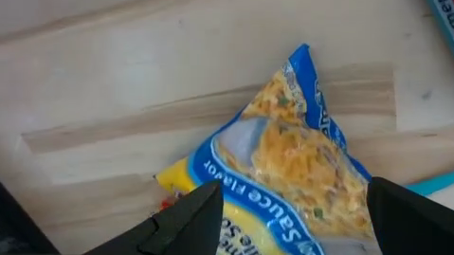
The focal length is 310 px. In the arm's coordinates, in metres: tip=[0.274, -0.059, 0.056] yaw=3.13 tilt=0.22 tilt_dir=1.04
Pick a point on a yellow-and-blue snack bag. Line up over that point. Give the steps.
Yellow-and-blue snack bag: at (288, 191)
Where the gripper would land: (300, 120)
Offset right in the picture ~ -0.004 m
Offset up in the picture ~ -0.033 m
Picture right, in the arm's axes = (cos(yaw), sin(yaw)) = (cos(3.13), sin(3.13)) = (-1.000, 0.012)
Picture up, in the arm's axes = (-sin(yaw), cos(yaw)) = (-0.012, -1.000)
Move = offset right * picture right + offset up * picture up = -0.004 * (-1.000, 0.012) + (-0.033) * (-0.012, -1.000) = (0.004, 0.033) m
New position = tip + move = (0.274, -0.059) + (0.004, 0.033) = (0.278, -0.026) m
Distance to move = sqrt(0.004**2 + 0.033**2) = 0.033 m
Lined up to begin with (within 0.02 m)? 0.033 >= 0.02, so no
